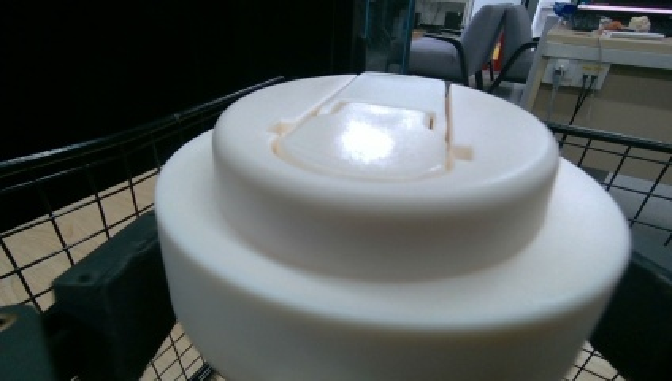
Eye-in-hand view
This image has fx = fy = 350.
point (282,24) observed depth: 1.23 m.
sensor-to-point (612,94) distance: 1.08 m.
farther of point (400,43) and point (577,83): Point (400,43).
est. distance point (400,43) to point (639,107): 0.98 m.
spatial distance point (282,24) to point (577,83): 1.01 m.
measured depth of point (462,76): 2.77 m.
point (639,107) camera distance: 1.07 m.
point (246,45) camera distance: 1.28 m.
